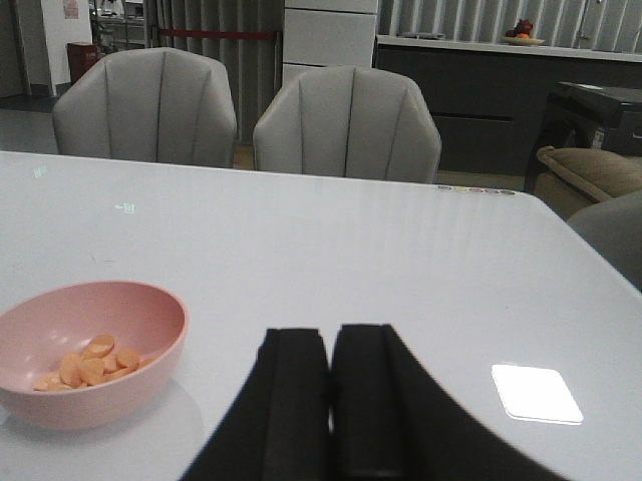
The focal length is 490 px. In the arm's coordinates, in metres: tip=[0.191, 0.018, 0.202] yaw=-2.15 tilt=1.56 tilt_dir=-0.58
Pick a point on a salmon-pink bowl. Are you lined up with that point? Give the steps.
Salmon-pink bowl: at (56, 323)
Going straight down, the gripper lands at: (330, 364)
Error right in the image ≈ -0.200 m
Error up in the image ≈ 0.225 m
Image right, in the arm's axes = (cos(yaw), sin(yaw)) = (cos(-2.15), sin(-2.15)) = (-0.547, -0.837)
Image up, in the arm's axes = (-sin(yaw), cos(yaw)) = (0.837, -0.547)
Move = error right · image right + error up · image up = -0.200 · (-0.547, -0.837) + 0.225 · (0.837, -0.547) = (0.298, 0.044) m
Target = tip + move = (0.191, 0.018) + (0.298, 0.044) = (0.489, 0.062) m
Distance to move = √(0.298² + 0.044²) = 0.301 m
Lined up (within 0.02 m)? 0.301 ≥ 0.02, so no
